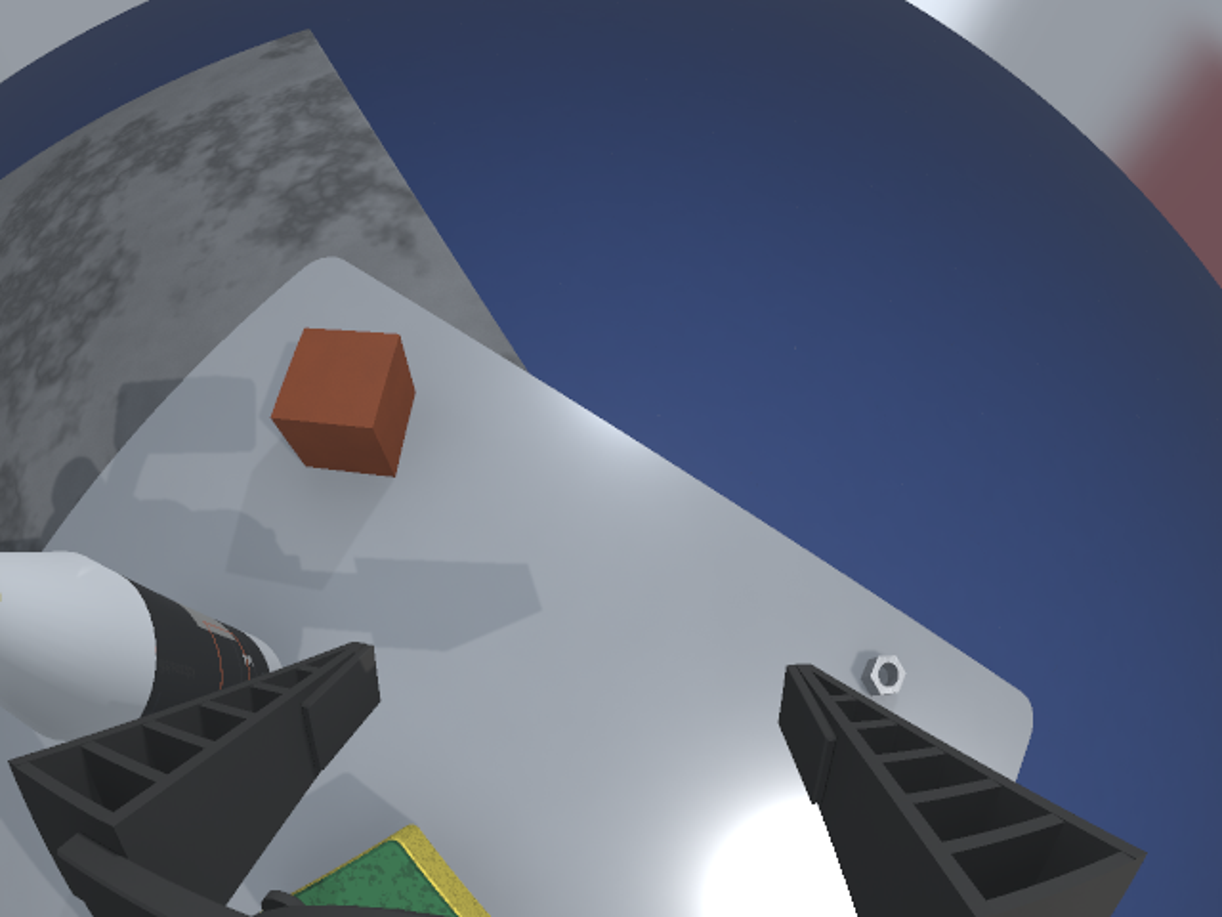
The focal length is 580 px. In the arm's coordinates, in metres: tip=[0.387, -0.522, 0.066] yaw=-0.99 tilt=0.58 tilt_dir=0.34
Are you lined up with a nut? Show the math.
Nut: at (892, 675)
Spot straight below the gripper: (556, 705)
Offset right in the picture ≈ 0.141 m
Offset up in the picture ≈ 0.012 m
Picture right, in the arm's axes = (cos(yaw), sin(yaw)) = (cos(-0.99), sin(-0.99)) = (0.549, -0.836)
Picture up, in the arm's axes = (-sin(yaw), cos(yaw)) = (0.836, 0.549)
Move = offset right × picture right + offset up × picture up = 0.141 × (0.549, -0.836) + 0.012 × (0.836, 0.549) = (0.087, -0.111) m
Goal = tip + move = (0.387, -0.522) + (0.087, -0.111) = (0.474, -0.633) m
Length of the move = √(0.087² + (-0.111)²) = 0.141 m
Lined up (within 0.02 m)? 0.141 ≥ 0.02, so no
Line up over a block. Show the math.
Block: at (346, 402)
Spot straight below the gripper: (556, 705)
Offset right in the picture ≈ -0.087 m
Offset up in the picture ≈ 0.095 m
Picture right, in the arm's axes = (cos(yaw), sin(yaw)) = (cos(-0.99), sin(-0.99)) = (0.549, -0.836)
Picture up, in the arm's axes = (-sin(yaw), cos(yaw)) = (0.836, 0.549)
Move = offset right × picture right + offset up × picture up = -0.087 × (0.549, -0.836) + 0.095 × (0.836, 0.549) = (0.032, 0.125) m
Goal = tip + move = (0.387, -0.522) + (0.032, 0.125) = (0.419, -0.397) m
Length of the move = √(0.032² + 0.125²) = 0.129 m
Already lined up (within 0.02 m)? 0.129 ≥ 0.02, so no
